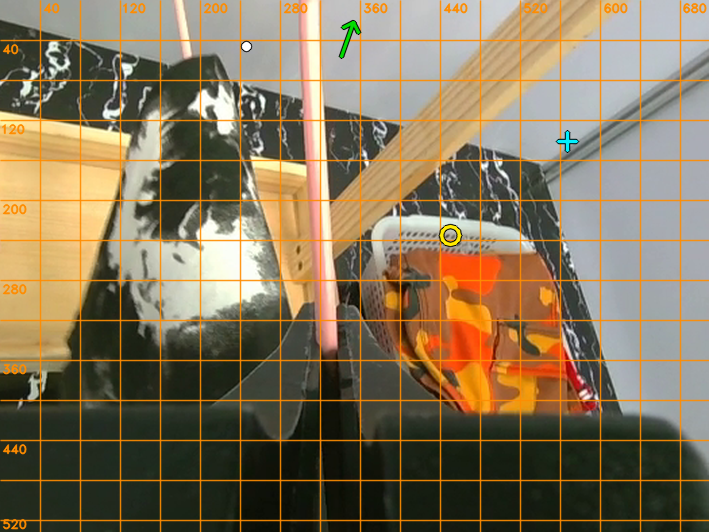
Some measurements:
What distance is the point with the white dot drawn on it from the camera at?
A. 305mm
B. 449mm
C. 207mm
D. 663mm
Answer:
D. 663mm
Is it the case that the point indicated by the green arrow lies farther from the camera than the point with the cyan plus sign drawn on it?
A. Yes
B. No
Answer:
B. No
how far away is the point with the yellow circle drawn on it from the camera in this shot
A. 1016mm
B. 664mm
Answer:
B. 664mm
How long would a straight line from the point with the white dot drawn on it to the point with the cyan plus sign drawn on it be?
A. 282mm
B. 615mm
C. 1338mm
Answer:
B. 615mm
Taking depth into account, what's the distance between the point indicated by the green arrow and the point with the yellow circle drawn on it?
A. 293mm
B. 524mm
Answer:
A. 293mm
